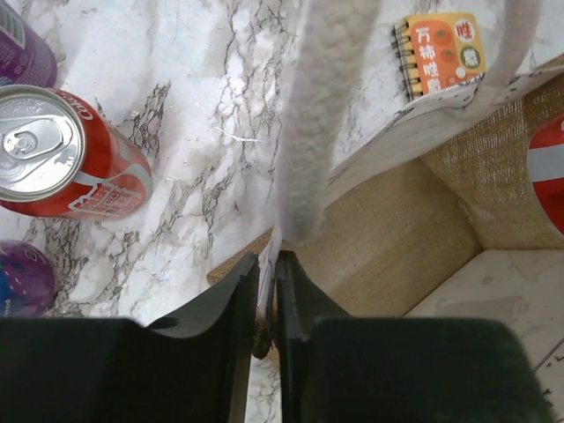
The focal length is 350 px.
Which way is the purple can at (26, 270) from the gripper, left or right?
Answer:
left
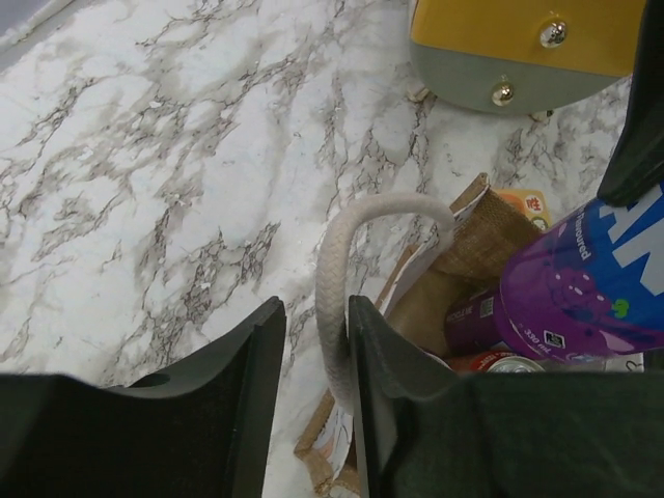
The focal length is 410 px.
Which way is the purple Fanta can at (582, 293) from the gripper, left or right?
Answer:
right
